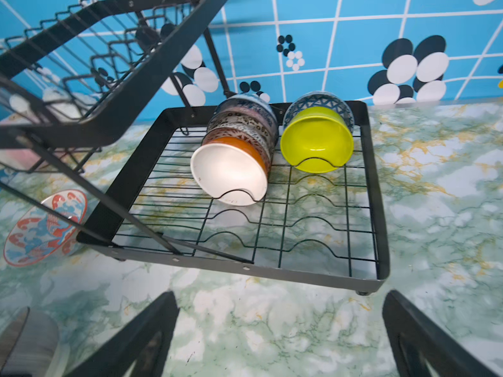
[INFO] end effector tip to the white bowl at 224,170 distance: 290 millimeters
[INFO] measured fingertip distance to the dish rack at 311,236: 235 millimeters
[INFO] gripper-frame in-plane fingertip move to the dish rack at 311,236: right: 55 millimeters; down: 124 millimeters
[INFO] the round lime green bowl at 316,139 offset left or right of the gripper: right: 71 millimeters
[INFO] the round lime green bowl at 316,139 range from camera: 373 millimeters
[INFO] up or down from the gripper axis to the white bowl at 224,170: down
